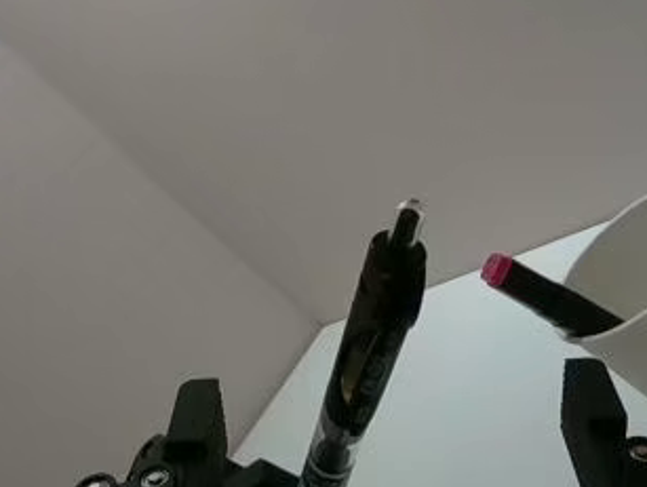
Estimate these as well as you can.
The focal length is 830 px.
I need to know if the red cap at column 498, row 270 is closer than 50 cm to the camera.
[A] No [B] Yes
Answer:
B
Depth reading at the pen at column 367, row 351?
[A] 17 cm [B] 75 cm [C] 36 cm
Answer:
A
Of the spot at column 62, row 338 and the spot at column 412, row 20, which lies nearer to the camera?
[A] the spot at column 412, row 20 [B] the spot at column 62, row 338
Answer:
A
What's the camera depth reading for the spot at column 72, row 150?
[A] 70 cm [B] 99 cm [C] 50 cm
Answer:
B
When you look at this photo, can you tell me which of the two, the spot at column 376, row 433 or the spot at column 310, row 458, is positioned farther away from the camera that took it?
[A] the spot at column 376, row 433 [B] the spot at column 310, row 458
Answer:
A
Along the viewing direction, how far away is the spot at column 409, row 104?
[A] 40 cm [B] 69 cm
Answer:
B
